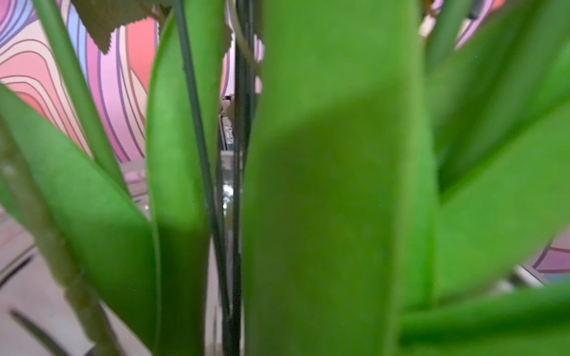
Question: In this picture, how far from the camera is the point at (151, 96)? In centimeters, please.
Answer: Close to 6.7 centimeters.

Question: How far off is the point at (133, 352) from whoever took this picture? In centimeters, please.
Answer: That's 23.3 centimeters.

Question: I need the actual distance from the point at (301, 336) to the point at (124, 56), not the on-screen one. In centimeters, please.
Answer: That's roughly 47.2 centimeters.

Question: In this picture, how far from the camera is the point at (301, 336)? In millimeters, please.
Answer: I'd say 58 millimeters.

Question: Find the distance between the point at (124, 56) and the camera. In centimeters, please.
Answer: I'd say 41.4 centimeters.

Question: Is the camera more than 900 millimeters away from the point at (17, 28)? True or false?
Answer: false

